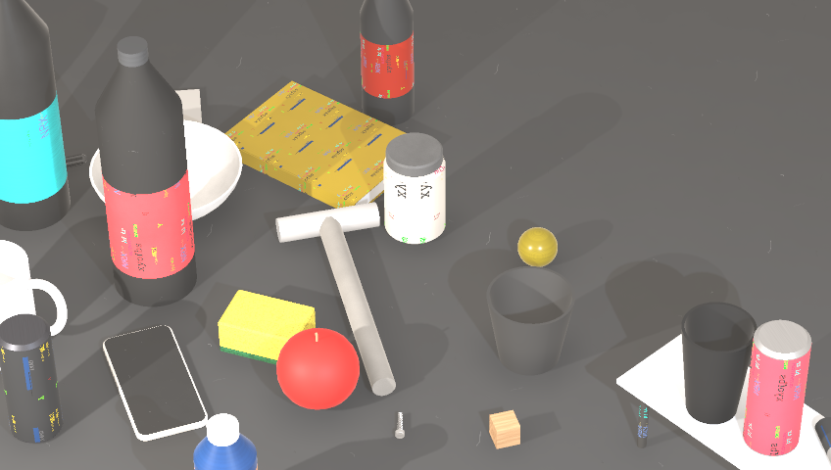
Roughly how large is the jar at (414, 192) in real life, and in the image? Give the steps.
Physical size ≈ 12.1 cm
Endpoints: (414, 132), (414, 243)
Size in the image = 243 - 132 = 111 px
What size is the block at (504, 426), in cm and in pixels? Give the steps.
Physical size ≈ 3.4 cm
Endpoints: (501, 412), (508, 446)
Size in the image = sqrt((508 - 501)^2 + (446 - 412)^2) = 35 px
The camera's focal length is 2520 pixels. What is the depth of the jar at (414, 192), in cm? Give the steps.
Depth = focal length * physical size / size in the image = 2520 * 12.1 / 111 = 274.7 cm
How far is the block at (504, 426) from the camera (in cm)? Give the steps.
Depth = focal length * physical size / size in the image = 2520 * 3.4 / 35 = 244.8 cm
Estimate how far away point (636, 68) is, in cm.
297.3
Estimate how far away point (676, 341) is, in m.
2.503
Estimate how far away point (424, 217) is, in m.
2.707
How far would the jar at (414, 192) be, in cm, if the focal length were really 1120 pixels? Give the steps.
Depth = focal length * physical size / size in the image = 1120 * 12.1 / 111 = 122.1 cm
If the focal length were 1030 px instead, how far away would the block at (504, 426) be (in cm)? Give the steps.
Depth = focal length * physical size / size in the image = 1030 * 3.4 / 35 = 100.1 cm
